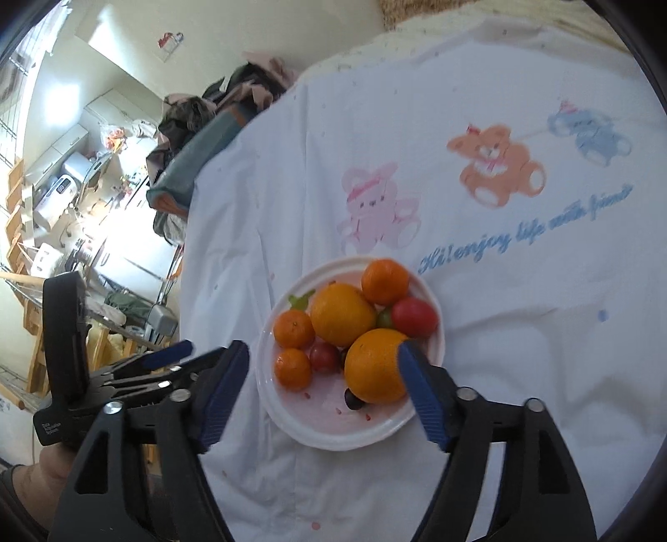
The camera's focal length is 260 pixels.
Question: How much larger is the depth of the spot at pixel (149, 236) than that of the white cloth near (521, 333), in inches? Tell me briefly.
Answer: Looks like 79.7in.

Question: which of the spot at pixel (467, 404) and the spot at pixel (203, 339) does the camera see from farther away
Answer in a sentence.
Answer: The spot at pixel (203, 339) is the farther one.

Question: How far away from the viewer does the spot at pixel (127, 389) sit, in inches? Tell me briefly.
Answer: Maybe 4.4in.

